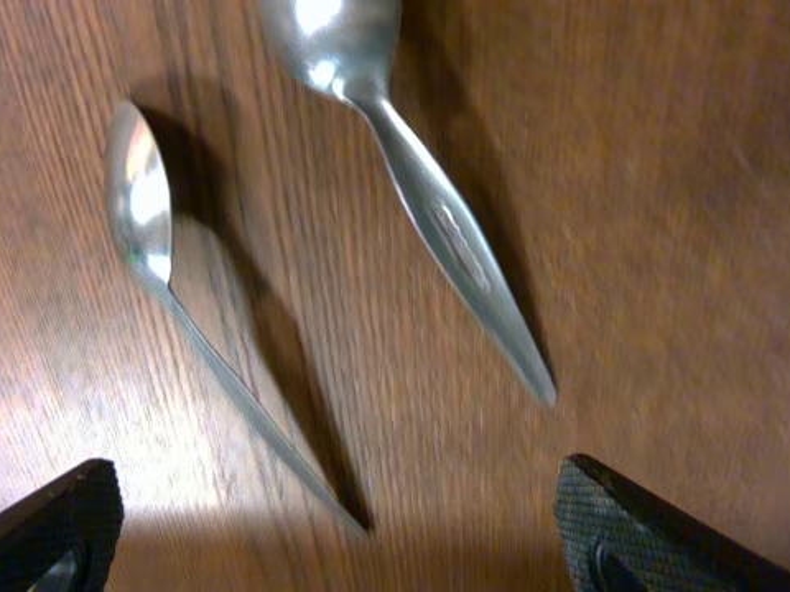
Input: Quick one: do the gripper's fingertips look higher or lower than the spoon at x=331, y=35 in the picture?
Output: Lower.
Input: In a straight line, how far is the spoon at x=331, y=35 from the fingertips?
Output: 8.4 centimeters.
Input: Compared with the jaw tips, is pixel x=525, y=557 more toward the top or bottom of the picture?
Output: Bottom.
